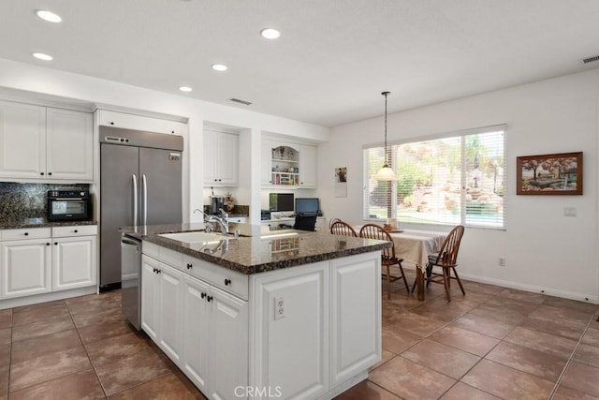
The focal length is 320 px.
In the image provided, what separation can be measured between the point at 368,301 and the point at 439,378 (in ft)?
2.37

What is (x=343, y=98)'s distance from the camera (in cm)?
464

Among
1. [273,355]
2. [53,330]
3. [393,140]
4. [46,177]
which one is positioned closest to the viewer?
[273,355]

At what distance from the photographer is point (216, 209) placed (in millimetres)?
5227

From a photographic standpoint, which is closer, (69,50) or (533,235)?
(69,50)

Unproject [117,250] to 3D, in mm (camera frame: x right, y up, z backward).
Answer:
(-2254, -626, -4016)

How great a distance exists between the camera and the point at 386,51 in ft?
10.2

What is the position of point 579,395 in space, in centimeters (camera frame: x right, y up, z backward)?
(168, -117, -194)

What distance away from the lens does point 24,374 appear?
2154 millimetres

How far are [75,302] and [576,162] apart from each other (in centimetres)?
587

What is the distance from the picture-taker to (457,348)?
254 centimetres

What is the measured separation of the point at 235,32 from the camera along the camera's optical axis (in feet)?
9.02

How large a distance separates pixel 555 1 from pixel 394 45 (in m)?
1.17

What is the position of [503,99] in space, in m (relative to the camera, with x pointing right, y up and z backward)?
(2.66, 1.31, -4.24)

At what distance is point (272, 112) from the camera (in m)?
5.42

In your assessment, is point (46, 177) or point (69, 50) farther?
point (46, 177)

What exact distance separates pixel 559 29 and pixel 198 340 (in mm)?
3637

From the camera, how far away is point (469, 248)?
4598 mm

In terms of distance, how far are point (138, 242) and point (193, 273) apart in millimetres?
1026

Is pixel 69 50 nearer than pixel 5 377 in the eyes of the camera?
No

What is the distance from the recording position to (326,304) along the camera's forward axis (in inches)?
70.2

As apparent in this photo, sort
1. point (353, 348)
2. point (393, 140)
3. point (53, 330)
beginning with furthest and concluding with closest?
1. point (393, 140)
2. point (53, 330)
3. point (353, 348)

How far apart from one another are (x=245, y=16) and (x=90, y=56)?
1785 mm
